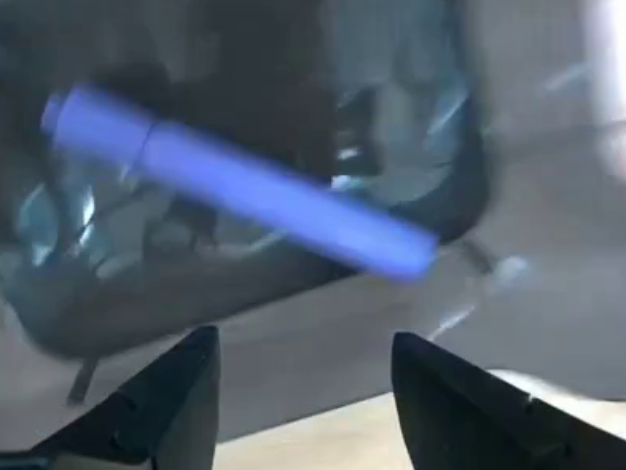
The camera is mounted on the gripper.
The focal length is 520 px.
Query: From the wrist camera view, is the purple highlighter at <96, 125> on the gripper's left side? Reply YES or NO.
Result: YES
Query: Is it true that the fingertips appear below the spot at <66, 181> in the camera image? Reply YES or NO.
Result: YES
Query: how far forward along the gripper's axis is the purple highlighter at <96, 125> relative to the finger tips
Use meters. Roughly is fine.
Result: 0.07
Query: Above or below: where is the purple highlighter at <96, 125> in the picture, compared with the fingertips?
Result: above
